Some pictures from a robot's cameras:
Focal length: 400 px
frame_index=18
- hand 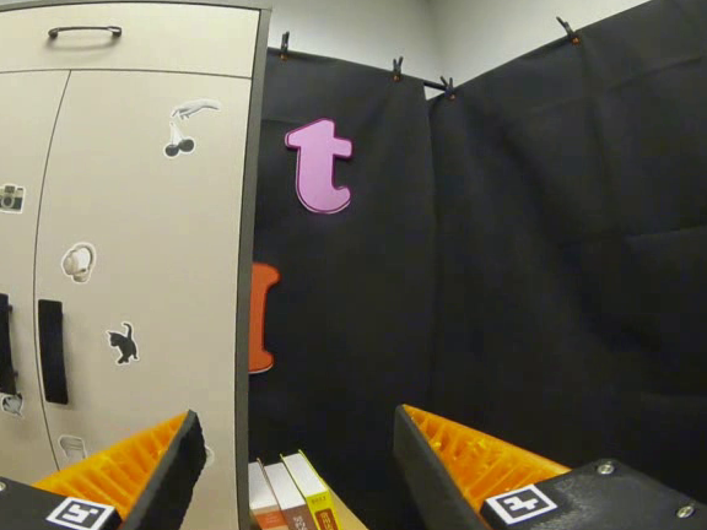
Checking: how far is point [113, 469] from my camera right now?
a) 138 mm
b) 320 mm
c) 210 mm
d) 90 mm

d

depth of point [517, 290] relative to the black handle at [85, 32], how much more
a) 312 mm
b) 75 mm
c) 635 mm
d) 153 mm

c

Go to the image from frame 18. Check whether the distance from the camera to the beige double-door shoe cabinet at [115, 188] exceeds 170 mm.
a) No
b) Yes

b

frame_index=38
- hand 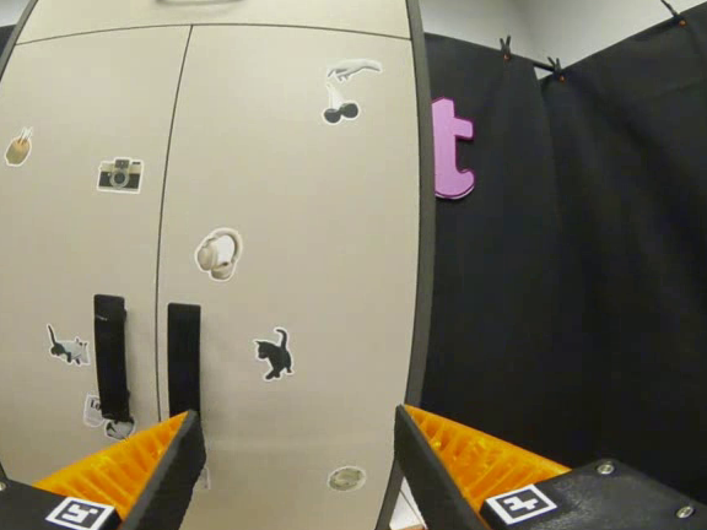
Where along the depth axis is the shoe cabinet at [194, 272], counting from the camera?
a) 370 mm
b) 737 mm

a

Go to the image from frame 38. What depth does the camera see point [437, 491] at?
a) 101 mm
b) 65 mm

a

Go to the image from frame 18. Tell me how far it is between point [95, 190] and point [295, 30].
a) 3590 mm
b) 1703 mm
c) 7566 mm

b

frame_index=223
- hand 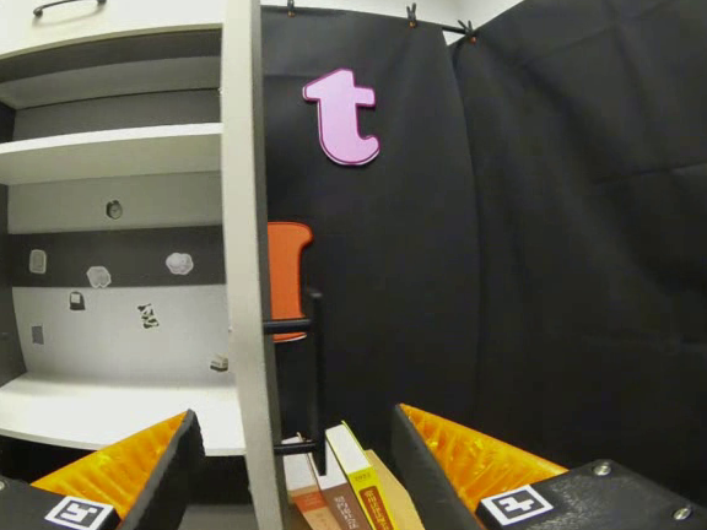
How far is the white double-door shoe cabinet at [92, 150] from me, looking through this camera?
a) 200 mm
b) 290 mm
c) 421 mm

c

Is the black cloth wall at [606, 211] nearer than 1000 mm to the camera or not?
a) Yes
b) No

a

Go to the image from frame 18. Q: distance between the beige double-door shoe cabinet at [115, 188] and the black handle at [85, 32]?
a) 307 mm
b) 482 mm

a

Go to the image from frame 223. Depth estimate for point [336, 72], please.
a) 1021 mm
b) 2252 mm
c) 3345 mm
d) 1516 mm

a

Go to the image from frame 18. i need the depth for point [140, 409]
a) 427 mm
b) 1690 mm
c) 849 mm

a

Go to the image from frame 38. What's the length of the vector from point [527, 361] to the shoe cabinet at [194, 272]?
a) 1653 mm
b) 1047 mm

b

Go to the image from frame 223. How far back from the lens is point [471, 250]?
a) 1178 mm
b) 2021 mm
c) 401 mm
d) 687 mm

a

